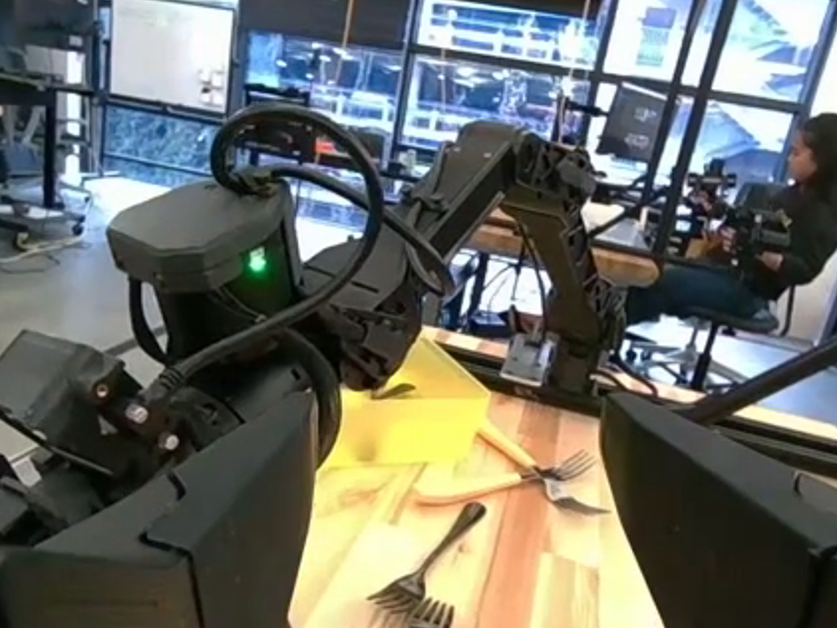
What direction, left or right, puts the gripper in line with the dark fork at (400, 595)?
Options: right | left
left

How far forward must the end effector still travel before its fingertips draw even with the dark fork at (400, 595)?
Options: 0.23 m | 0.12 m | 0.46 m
0.23 m

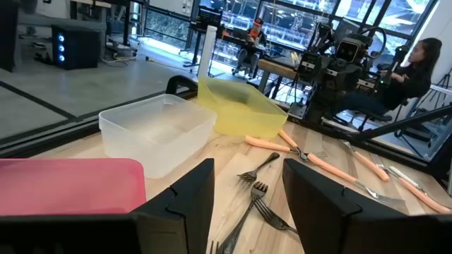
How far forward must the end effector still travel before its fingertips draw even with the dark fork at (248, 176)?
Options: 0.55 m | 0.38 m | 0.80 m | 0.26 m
0.26 m

